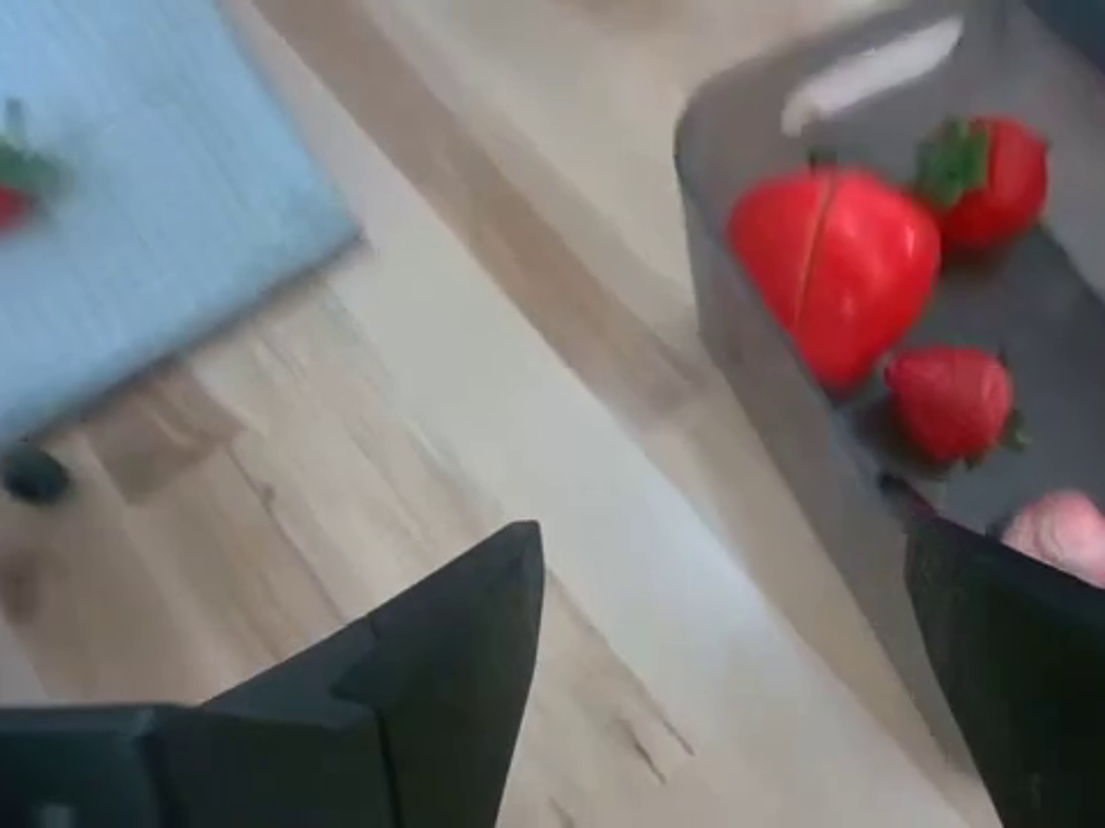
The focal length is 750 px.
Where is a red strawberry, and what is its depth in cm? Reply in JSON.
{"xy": [947, 380], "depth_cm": 20.4}
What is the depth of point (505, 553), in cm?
9.2
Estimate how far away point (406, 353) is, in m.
0.243
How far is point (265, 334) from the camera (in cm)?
24.5
